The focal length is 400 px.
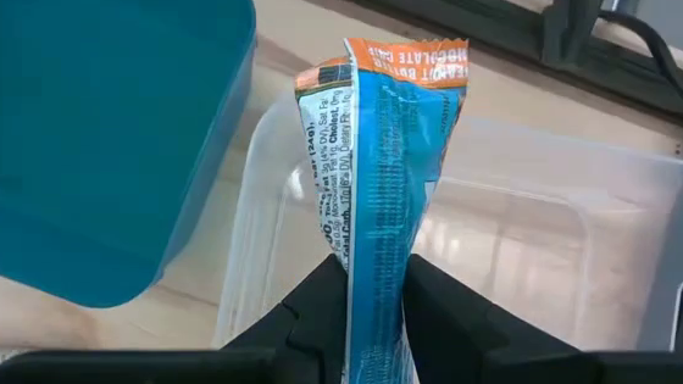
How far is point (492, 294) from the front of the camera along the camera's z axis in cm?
21.3

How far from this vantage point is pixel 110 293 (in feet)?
0.424

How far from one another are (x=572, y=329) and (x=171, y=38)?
10.34 inches

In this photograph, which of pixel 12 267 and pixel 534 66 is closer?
pixel 12 267

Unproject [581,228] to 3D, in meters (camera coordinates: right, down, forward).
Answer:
(0.134, 0.021, 0.222)

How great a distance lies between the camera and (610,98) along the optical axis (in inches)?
9.01

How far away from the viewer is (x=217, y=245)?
7.84 inches

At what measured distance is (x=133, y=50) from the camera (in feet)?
0.647

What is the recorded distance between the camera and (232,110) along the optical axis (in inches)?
6.51

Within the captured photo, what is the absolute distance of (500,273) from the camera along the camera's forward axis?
21.4 centimetres

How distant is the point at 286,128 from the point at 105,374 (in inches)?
6.93

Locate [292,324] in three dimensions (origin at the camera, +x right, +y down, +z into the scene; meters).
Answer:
(-0.008, 0.022, 0.065)

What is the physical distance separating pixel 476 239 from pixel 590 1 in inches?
4.94

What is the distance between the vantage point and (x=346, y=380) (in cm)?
8.7

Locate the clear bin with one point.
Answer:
(554, 243)

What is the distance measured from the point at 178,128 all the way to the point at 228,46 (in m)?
0.048

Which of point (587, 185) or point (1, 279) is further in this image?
point (587, 185)

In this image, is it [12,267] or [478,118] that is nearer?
[12,267]
